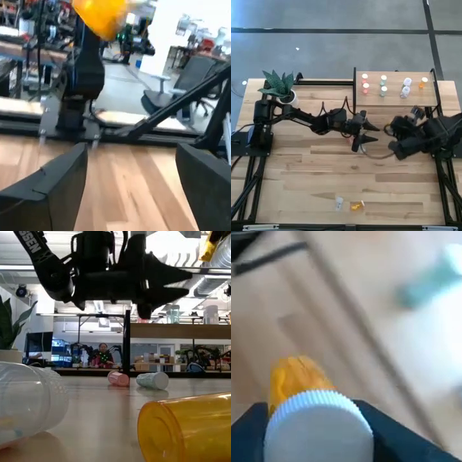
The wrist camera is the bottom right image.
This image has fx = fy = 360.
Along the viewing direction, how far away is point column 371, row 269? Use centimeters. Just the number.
31.7
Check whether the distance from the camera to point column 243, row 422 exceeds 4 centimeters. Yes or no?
Yes
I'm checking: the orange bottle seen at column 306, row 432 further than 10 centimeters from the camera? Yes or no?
No
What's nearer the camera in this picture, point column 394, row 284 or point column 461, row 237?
point column 394, row 284
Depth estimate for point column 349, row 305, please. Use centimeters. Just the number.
29.7
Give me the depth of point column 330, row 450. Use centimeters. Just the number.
8.2
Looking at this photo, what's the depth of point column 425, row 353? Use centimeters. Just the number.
31.7
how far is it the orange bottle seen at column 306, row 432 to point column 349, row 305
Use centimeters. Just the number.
22.3
